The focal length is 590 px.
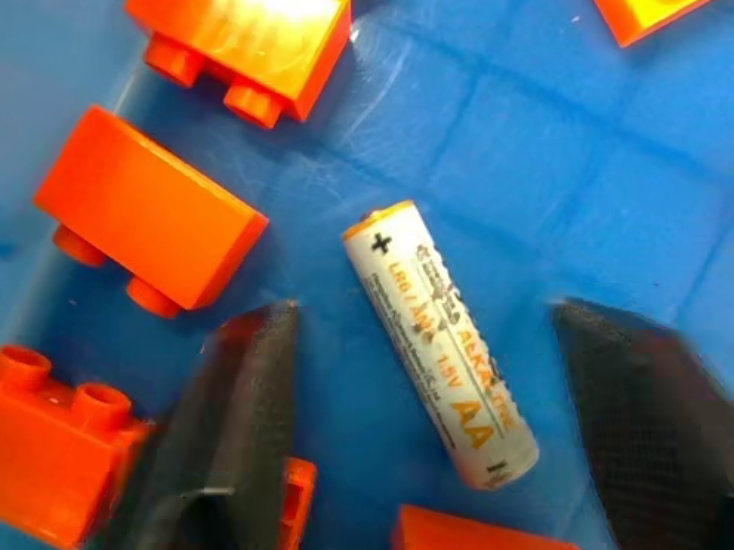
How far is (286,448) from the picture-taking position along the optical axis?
89 mm

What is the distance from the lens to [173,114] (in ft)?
0.35

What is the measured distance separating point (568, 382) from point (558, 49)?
0.06m

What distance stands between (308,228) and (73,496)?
0.194ft

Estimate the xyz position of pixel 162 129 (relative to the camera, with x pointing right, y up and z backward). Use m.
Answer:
(-0.038, 0.027, -0.105)

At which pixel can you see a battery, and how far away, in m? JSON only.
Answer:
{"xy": [440, 345], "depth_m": 0.102}

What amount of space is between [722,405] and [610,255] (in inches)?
1.80

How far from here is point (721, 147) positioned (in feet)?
0.37

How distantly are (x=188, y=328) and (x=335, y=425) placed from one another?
0.03 m

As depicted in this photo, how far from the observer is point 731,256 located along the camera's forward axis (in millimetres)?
112

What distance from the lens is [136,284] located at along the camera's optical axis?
9.6 cm

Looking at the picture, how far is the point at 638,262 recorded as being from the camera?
11.1 cm

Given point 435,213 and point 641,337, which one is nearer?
point 641,337

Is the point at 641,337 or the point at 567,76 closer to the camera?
the point at 641,337

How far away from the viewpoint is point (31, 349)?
10.3cm

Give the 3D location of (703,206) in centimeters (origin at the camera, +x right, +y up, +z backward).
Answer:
(6.3, 1.3, -11.2)

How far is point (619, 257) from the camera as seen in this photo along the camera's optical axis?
0.364 ft
